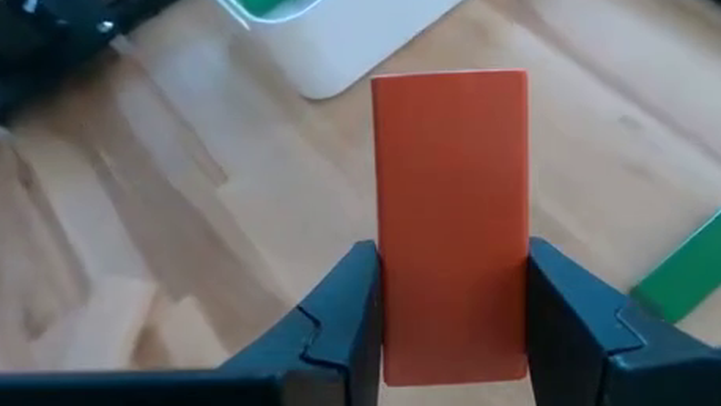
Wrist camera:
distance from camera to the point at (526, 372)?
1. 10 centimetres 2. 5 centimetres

1

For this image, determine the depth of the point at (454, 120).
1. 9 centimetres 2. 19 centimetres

1

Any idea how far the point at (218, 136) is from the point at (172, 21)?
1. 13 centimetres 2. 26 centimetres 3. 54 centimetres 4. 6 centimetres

1

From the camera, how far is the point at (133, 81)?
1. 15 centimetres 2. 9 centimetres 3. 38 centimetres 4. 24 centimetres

3

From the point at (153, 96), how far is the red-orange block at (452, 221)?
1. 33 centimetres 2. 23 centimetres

1

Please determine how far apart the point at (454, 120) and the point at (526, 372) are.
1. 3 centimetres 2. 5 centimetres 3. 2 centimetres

2

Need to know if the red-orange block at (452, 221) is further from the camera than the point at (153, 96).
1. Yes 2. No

2

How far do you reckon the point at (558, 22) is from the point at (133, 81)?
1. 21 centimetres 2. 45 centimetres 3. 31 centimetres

3

